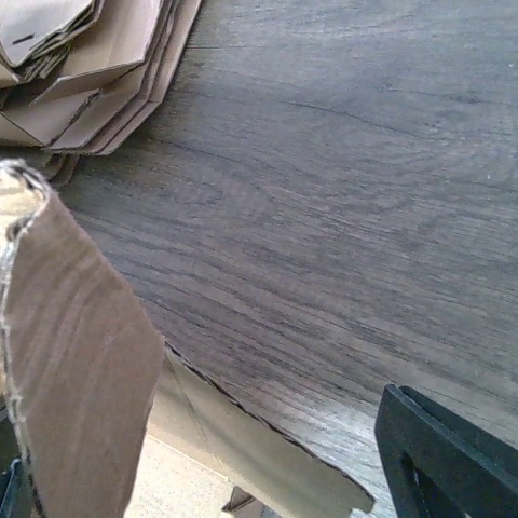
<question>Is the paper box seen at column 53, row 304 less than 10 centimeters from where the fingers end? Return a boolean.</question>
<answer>true</answer>
